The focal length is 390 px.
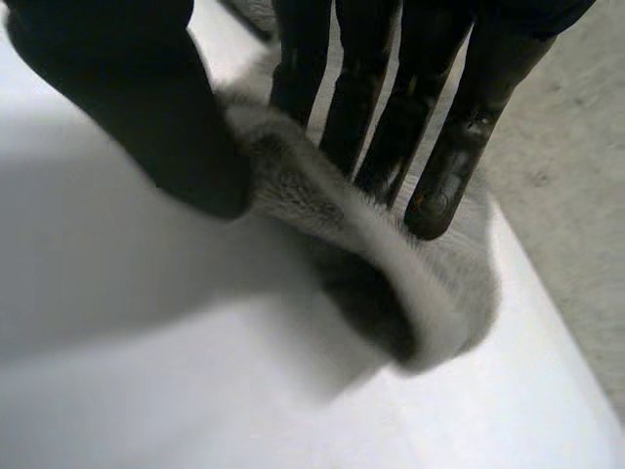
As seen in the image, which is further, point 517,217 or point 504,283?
point 517,217

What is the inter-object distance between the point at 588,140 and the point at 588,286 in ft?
0.725

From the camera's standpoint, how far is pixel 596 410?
49.0 centimetres

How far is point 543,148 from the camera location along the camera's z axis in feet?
1.960

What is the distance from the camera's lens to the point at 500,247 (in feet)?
1.779

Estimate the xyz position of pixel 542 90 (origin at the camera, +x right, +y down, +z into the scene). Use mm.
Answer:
(361, -218, 589)

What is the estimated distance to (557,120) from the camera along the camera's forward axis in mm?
583

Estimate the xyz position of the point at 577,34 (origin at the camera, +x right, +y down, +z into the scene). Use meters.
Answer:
(0.393, -0.288, 0.557)

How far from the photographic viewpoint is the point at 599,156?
55.8 centimetres

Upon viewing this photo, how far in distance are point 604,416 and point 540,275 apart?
8.21 inches

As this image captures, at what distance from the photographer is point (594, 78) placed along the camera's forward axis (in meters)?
0.552

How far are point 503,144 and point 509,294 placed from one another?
11.15 inches

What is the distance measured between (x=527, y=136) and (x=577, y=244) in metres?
0.185

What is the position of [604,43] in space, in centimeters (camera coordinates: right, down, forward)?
(41.9, -26.7, 54.2)

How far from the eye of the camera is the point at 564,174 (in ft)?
1.919

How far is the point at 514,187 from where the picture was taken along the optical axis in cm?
62.6

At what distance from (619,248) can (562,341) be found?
0.162 metres

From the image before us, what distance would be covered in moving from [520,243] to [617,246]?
125 millimetres

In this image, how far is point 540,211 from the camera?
1.998ft
